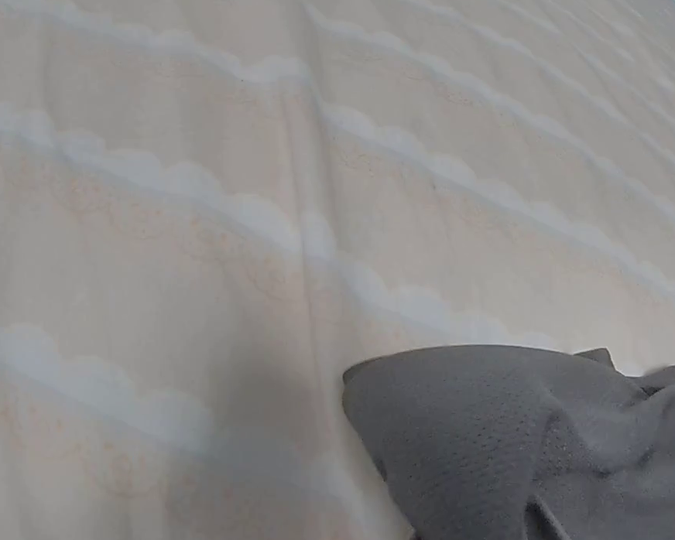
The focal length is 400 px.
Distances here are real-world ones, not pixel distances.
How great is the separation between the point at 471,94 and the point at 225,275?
0.173m

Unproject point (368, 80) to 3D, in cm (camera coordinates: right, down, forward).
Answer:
(1.2, -10.1, 20.7)

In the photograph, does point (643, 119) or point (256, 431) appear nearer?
point (256, 431)

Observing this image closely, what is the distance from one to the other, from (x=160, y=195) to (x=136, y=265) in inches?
1.15

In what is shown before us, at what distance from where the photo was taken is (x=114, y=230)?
146 mm

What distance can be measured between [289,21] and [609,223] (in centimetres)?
22.0

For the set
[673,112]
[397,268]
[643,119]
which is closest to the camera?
[397,268]

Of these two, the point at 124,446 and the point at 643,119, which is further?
the point at 643,119

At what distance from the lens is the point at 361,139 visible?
187mm

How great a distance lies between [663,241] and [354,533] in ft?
0.831

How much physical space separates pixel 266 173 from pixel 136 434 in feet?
0.342

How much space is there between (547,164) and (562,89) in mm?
97

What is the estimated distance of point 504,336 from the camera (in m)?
0.156

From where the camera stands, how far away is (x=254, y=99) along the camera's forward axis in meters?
0.184

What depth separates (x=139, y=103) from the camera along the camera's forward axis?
0.568 ft

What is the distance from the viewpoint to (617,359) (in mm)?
160

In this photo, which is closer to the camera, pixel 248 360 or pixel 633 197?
pixel 248 360

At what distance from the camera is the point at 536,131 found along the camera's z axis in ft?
0.727

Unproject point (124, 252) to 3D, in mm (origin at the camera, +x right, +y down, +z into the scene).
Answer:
(-76, -6, 143)

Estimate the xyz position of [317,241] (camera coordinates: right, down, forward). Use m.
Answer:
(-0.008, -0.011, 0.157)

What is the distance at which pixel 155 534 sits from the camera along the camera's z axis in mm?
106

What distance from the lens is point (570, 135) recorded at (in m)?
0.230

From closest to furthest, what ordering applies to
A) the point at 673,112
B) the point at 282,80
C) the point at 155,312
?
the point at 155,312 < the point at 282,80 < the point at 673,112
